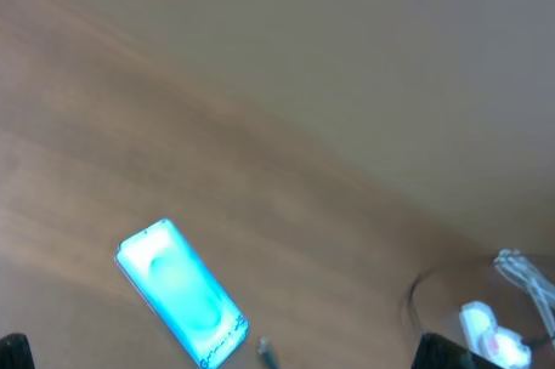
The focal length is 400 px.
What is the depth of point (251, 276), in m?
0.443
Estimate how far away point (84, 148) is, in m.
0.414
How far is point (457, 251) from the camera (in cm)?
74.2
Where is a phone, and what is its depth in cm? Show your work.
Pixel: (159, 262)
Endpoints: (137, 234), (230, 354)
Size in pixels = √((230 - 137)² + (354 - 234)²) = 152 px
Real size ≈ 14.5 cm
Depth = focal length · real size / size in pixels = 400 · 14.5 / 152 = 38.2 cm
